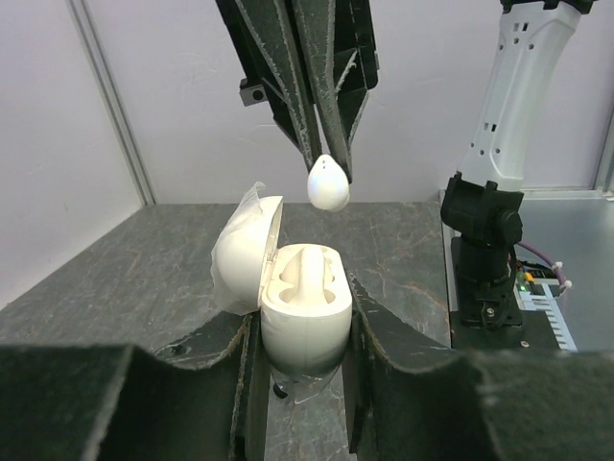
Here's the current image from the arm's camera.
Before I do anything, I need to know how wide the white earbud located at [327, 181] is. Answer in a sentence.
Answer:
The white earbud located at [327, 181] has a width of 15 millimeters.
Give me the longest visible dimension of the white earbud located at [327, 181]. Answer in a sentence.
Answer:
The true length of the white earbud located at [327, 181], not its pixel size, is 21 millimeters.
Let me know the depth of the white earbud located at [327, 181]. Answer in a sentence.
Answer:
The white earbud located at [327, 181] appears at a camera distance of 138 millimeters.
